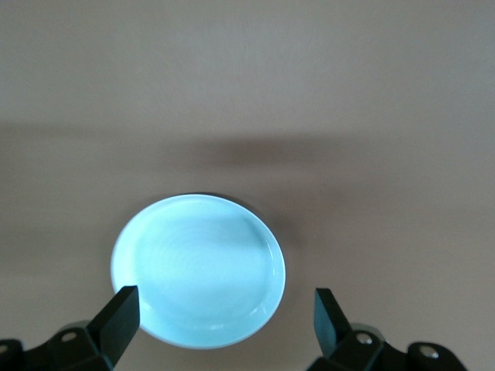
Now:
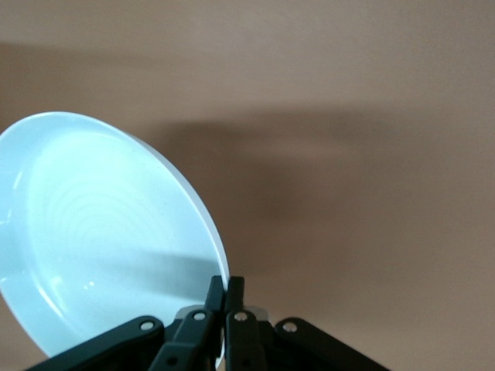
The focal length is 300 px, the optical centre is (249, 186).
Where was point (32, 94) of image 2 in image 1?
out of view
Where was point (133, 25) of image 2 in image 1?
[81, 100]
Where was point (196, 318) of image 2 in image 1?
on the gripper
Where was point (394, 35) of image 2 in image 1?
[332, 108]
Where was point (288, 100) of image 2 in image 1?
[239, 168]
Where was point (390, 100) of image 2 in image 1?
[335, 165]
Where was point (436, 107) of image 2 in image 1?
[377, 169]
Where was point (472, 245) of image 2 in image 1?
[425, 295]
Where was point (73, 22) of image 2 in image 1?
[17, 98]
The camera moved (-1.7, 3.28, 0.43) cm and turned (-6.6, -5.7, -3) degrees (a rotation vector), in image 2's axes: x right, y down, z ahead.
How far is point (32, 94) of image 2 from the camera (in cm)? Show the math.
Same point in image 1: out of view, so can't triangulate
Depth ≈ 32.9 cm
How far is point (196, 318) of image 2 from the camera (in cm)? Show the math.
Same point in image 1: it moves with the camera, so can't triangulate
Depth ≈ 11.6 cm
